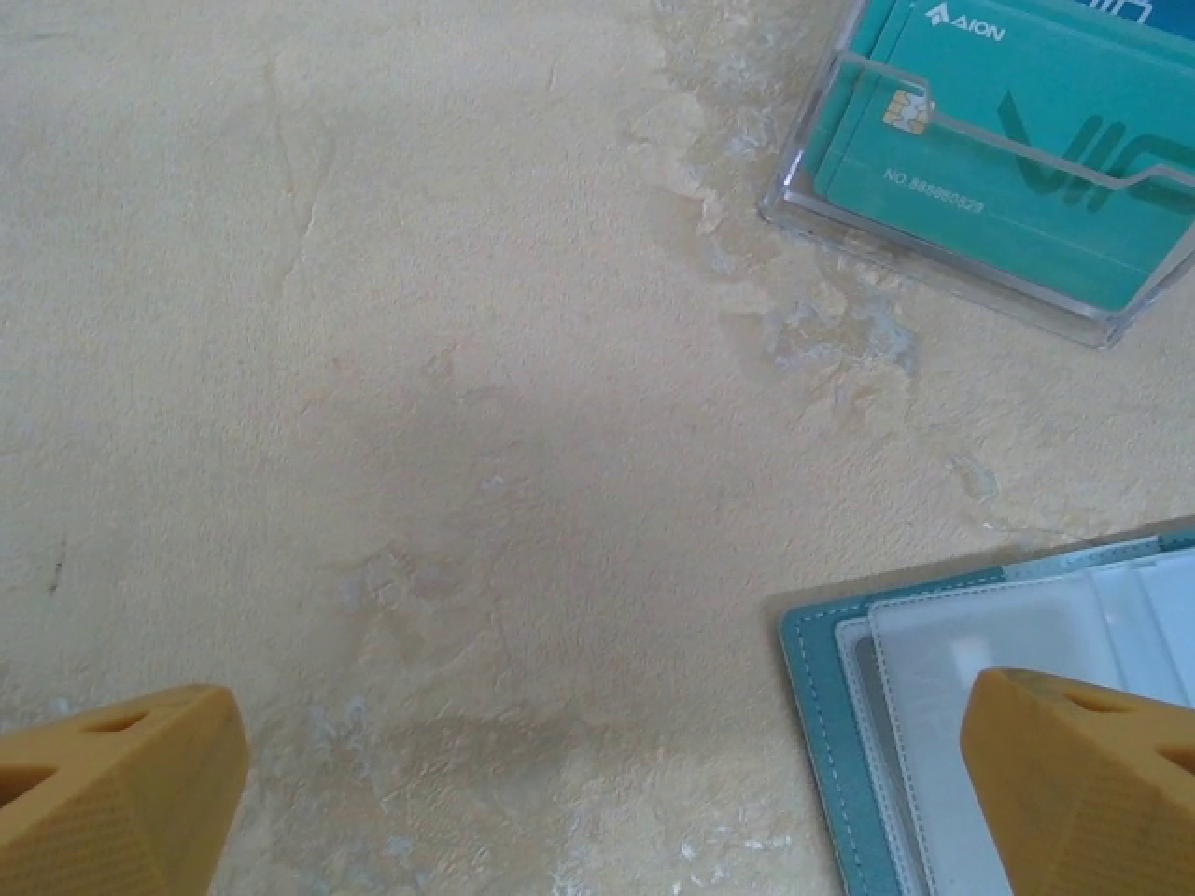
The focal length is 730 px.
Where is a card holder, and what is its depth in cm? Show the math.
Location: (1035, 279)
Edge pixels: (803, 104), (1183, 274)
Size in pixels = √((1183 - 803)² + (274 - 104)²) = 416 px
Actual size ≈ 11.1 cm
Distance from the camera = focal length · actual size / size in pixels = 730 · 11.1 / 416 = 19.5 cm
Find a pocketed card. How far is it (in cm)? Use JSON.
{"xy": [1076, 238], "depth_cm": 19.4}
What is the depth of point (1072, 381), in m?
0.20
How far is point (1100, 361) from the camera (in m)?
0.20
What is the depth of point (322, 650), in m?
0.17
